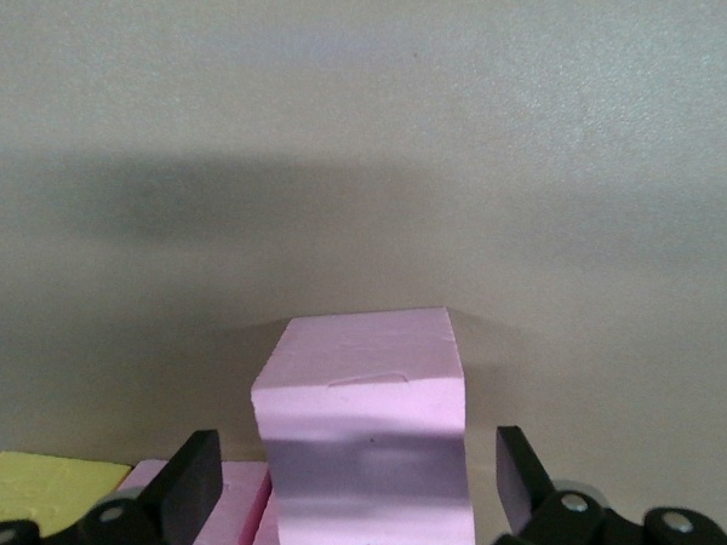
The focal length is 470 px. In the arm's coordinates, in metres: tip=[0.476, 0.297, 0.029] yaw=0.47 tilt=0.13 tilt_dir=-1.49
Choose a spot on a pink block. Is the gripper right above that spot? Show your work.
Pink block: pixel (359, 395)
Going straight down, the gripper lands at: (359, 435)
Error right in the picture ≈ 0.003 m
Error up in the picture ≈ 0.030 m
Picture right, in the arm's axes = (cos(yaw), sin(yaw)) = (cos(0.47), sin(0.47)) = (0.892, 0.453)
Picture up, in the arm's axes = (-sin(yaw), cos(yaw)) = (-0.453, 0.892)
Move = error right × picture right + error up × picture up = 0.003 × (0.892, 0.453) + 0.030 × (-0.453, 0.892) = (-0.011, 0.028) m
New position = tip + move = (0.476, 0.297) + (-0.011, 0.028) = (0.465, 0.325) m
Length of the move = √((-0.011)² + 0.028²) = 0.030 m
Lined up (within 0.02 m)? 0.030 ≥ 0.02, so no
